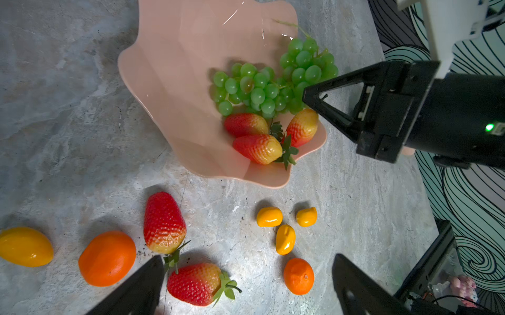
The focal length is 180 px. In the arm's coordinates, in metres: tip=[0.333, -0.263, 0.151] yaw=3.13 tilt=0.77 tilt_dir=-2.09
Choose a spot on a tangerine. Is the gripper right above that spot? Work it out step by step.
Tangerine: at (107, 257)
Where the gripper would land: (201, 224)
Offset right in the picture ≈ -0.086 m
Offset up in the picture ≈ -0.017 m
Picture right, in the arm's axes = (cos(yaw), sin(yaw)) = (cos(3.13), sin(3.13)) = (-1.000, 0.012)
Picture up, in the arm's axes = (-sin(yaw), cos(yaw)) = (-0.012, -1.000)
Move = offset right × picture right + offset up × picture up = -0.086 × (-1.000, 0.012) + (-0.017) × (-0.012, -1.000) = (0.086, 0.016) m
Target = tip + move = (0.333, -0.263) + (0.086, 0.016) = (0.419, -0.247) m
Distance to move = √(0.086² + 0.016²) = 0.087 m
Lined up (within 0.02 m)? 0.087 ≥ 0.02, so no
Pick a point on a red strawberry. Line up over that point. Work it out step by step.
Red strawberry: at (241, 124)
Where the gripper would land: (201, 224)
Offset right in the picture ≈ 0.040 m
Offset up in the picture ≈ 0.119 m
Picture right, in the arm's axes = (cos(yaw), sin(yaw)) = (cos(3.13), sin(3.13)) = (-1.000, 0.012)
Picture up, in the arm's axes = (-sin(yaw), cos(yaw)) = (-0.012, -1.000)
Move = offset right × picture right + offset up × picture up = 0.040 × (-1.000, 0.012) + 0.119 × (-0.012, -1.000) = (-0.041, -0.119) m
Target = tip + move = (0.333, -0.263) + (-0.041, -0.119) = (0.292, -0.382) m
Distance to move = √((-0.041)² + (-0.119)²) = 0.126 m
Lined up before the move (within 0.02 m)? 0.126 ≥ 0.02, so no
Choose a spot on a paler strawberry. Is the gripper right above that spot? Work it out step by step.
Paler strawberry: at (302, 128)
Where the gripper would land: (201, 224)
Offset right in the picture ≈ 0.100 m
Offset up in the picture ≈ 0.106 m
Picture right, in the arm's axes = (cos(yaw), sin(yaw)) = (cos(3.13), sin(3.13)) = (-1.000, 0.012)
Picture up, in the arm's axes = (-sin(yaw), cos(yaw)) = (-0.012, -1.000)
Move = offset right × picture right + offset up × picture up = 0.100 × (-1.000, 0.012) + 0.106 × (-0.012, -1.000) = (-0.101, -0.105) m
Target = tip + move = (0.333, -0.263) + (-0.101, -0.105) = (0.232, -0.368) m
Distance to move = √((-0.101)² + (-0.105)²) = 0.146 m
Lined up (within 0.02 m)? 0.146 ≥ 0.02, so no
